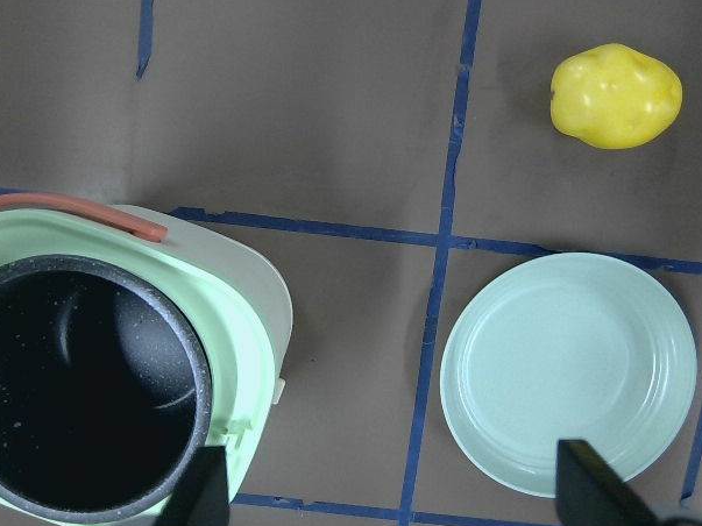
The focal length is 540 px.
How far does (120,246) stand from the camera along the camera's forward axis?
0.27 meters

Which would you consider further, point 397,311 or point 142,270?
point 397,311

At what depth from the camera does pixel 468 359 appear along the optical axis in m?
0.43

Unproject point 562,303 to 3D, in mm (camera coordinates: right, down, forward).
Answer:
(170, 32, 433)

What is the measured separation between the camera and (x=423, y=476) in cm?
46.3

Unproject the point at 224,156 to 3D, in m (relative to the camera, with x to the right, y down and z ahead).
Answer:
(-0.100, -0.084, 0.422)

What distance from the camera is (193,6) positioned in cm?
40.5

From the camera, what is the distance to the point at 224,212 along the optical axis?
0.43 metres

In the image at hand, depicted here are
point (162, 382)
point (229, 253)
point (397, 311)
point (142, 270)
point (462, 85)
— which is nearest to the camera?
point (142, 270)

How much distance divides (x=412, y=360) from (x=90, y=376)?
24.4cm

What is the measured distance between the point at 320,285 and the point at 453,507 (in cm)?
22.6

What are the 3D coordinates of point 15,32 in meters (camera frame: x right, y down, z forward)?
(-0.258, -0.178, 0.409)

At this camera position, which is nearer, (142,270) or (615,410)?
(142,270)

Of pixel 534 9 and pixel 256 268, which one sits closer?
pixel 256 268

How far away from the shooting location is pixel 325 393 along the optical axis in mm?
452

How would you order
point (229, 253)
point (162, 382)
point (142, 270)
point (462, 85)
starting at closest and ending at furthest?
point (142, 270) → point (229, 253) → point (162, 382) → point (462, 85)

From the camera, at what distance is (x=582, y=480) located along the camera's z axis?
13.1cm

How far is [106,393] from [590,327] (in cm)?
37.4

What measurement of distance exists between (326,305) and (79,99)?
252mm

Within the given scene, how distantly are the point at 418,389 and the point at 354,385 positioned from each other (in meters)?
0.05

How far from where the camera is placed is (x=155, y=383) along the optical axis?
0.38 m

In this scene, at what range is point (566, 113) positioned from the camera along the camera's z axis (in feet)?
1.25

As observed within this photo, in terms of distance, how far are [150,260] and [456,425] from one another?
0.28 m
